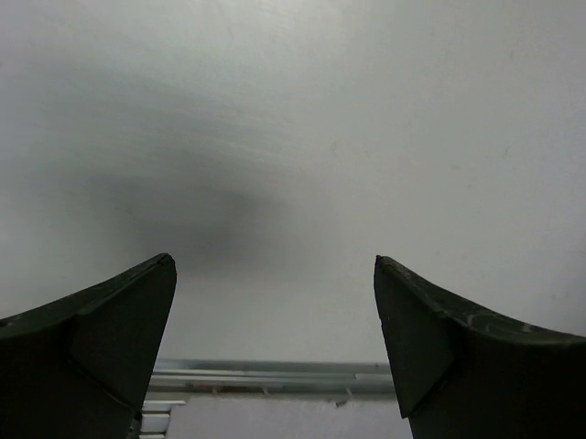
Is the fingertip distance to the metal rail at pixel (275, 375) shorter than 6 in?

No.

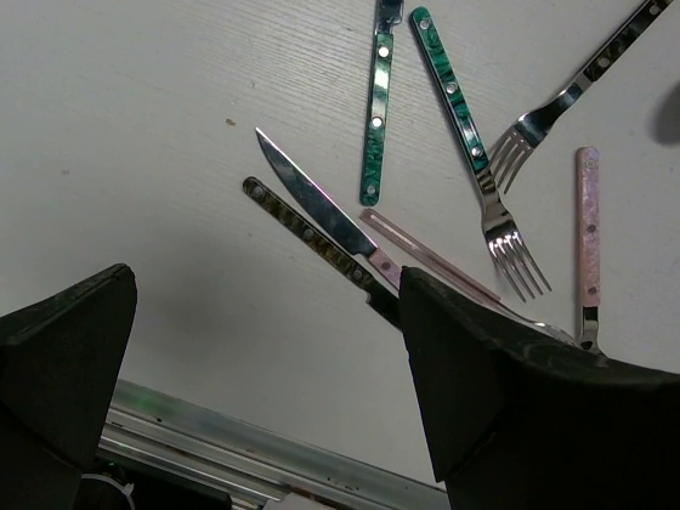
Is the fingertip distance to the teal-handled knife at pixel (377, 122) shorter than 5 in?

No.

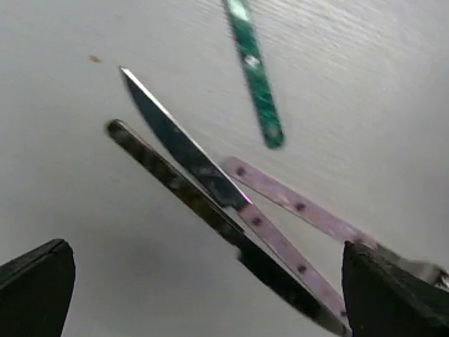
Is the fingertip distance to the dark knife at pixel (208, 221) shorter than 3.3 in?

No.

